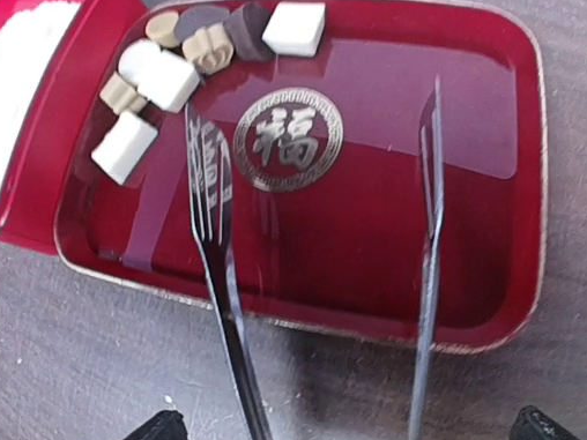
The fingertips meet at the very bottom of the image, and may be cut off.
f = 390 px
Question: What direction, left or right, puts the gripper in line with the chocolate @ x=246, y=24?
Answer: Going by the photo, left.

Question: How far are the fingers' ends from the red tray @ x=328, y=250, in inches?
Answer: 3.6 inches away.

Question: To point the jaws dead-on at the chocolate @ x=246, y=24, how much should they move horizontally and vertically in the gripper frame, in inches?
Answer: Move 2.0 inches to the left and 4.3 inches up.

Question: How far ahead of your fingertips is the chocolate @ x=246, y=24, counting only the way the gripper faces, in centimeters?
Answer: 14.2 centimeters from the fingertips.

